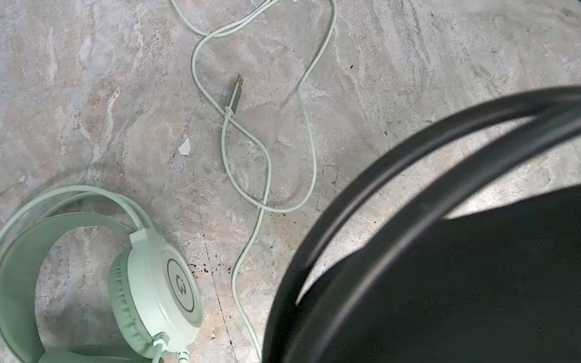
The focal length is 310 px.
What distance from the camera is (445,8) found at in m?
0.475

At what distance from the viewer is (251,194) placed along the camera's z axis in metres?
0.374

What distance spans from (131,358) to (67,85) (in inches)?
12.69

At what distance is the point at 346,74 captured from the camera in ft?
1.408

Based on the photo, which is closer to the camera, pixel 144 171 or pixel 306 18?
pixel 144 171

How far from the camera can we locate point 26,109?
36.9 cm

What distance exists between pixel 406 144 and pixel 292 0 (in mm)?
432

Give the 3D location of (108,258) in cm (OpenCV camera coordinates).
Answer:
(-20.7, 8.2, 33.7)

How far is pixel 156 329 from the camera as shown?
9.51 inches

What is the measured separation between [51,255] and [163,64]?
0.253 metres

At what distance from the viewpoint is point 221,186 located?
1.220 feet

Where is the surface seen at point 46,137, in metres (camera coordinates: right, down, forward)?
(-0.297, -0.050, 0.363)

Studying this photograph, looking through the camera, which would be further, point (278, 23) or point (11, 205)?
point (278, 23)

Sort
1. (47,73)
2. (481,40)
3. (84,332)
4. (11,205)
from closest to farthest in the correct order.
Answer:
(84,332), (11,205), (47,73), (481,40)

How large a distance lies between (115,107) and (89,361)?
0.272 meters

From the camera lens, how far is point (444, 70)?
0.448m

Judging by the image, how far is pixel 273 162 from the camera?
387 mm

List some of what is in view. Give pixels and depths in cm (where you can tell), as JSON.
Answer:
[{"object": "black band arcs", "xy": [372, 178]}, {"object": "mint-green headphones", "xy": [89, 315], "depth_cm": 32.0}]
